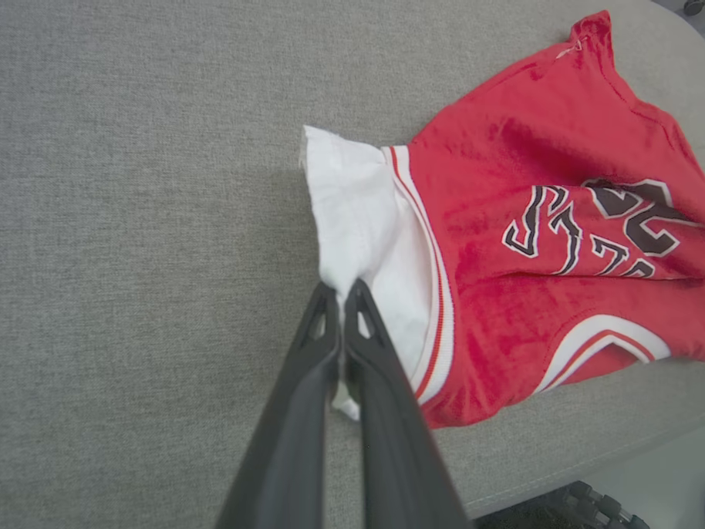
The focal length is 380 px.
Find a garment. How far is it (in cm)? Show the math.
Location: (541, 237)
Endpoints: (490, 79), (606, 373)
Span in the image = sqrt((606 - 490)**2 + (373 - 79)**2) = 316 px
Real span ~ 20.8 cm
Depth = focal length * real span / span in the image = 380 * 20.8 / 316 = 25.0 cm
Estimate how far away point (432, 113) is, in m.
0.243
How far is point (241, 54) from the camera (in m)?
0.212
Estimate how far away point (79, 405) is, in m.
0.151
